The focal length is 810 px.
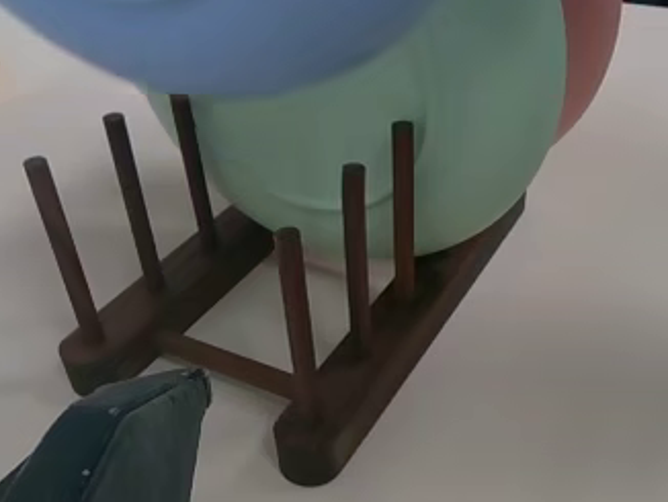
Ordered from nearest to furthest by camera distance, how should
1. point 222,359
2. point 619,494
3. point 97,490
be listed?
point 97,490, point 619,494, point 222,359

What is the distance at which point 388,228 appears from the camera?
31.3cm

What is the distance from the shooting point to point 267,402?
29.9 cm

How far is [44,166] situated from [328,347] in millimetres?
124

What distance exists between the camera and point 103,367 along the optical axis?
300 millimetres

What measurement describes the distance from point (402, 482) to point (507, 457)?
37mm

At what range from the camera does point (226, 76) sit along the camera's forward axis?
20.3 centimetres

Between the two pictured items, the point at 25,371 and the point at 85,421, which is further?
the point at 25,371

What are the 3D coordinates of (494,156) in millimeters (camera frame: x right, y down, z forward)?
(57, -33, 288)

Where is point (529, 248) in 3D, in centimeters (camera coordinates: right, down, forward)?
(9.0, -0.1, 36.9)

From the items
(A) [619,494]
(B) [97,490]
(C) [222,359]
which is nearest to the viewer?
(B) [97,490]

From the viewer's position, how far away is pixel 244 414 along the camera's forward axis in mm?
295

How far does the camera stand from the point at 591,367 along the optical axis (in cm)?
30.3

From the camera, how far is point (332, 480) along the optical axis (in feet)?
0.872

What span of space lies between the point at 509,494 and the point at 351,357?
7.5 centimetres

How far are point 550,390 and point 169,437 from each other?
9.03 inches

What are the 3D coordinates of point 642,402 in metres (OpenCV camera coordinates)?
(0.113, 0.056, 0.285)

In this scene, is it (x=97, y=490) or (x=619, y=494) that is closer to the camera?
(x=97, y=490)

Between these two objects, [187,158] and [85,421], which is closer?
[85,421]

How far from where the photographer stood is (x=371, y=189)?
306 mm

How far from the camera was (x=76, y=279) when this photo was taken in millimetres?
289

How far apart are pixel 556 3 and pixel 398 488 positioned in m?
0.165

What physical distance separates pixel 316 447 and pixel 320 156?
112mm
